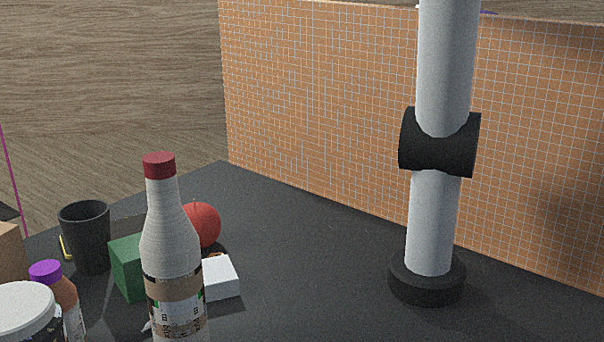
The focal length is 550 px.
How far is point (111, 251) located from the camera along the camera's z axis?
26.95 inches

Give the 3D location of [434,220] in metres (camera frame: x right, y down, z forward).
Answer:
(0.153, 0.057, 0.637)

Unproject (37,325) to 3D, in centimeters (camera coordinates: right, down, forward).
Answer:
(-22.5, 13.1, 46.0)

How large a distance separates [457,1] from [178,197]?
1.041 feet

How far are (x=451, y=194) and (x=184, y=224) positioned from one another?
302 millimetres

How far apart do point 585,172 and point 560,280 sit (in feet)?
0.530

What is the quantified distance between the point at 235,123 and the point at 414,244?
53.6cm

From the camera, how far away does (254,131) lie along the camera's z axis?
41.73 inches

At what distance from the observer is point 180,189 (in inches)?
38.49

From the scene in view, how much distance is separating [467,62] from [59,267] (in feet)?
1.518

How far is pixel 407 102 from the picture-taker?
81.7 cm

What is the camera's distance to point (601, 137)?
2.161ft

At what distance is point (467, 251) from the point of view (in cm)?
78.3

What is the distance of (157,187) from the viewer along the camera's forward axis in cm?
50.7

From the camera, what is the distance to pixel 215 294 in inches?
26.71

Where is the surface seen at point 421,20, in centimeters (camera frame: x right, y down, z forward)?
(11.6, -14.6, 53.4)

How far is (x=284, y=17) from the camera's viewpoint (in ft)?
3.019

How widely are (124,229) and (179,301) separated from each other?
326 millimetres
